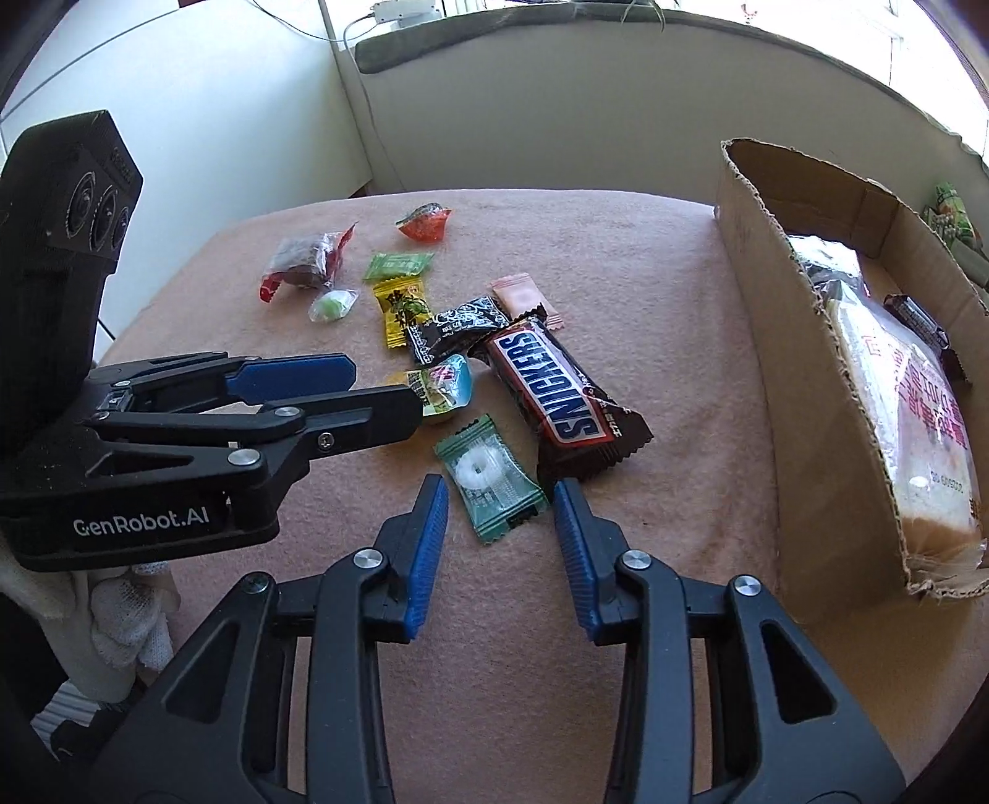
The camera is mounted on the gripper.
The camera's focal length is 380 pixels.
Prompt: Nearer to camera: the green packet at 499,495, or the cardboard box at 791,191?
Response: The green packet.

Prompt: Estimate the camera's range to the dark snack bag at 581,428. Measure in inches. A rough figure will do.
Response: Roughly 5 inches.

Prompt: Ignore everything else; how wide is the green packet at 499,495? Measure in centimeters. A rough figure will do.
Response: Roughly 2 centimeters.

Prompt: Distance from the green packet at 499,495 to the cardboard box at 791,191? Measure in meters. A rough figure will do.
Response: Roughly 0.27 meters.

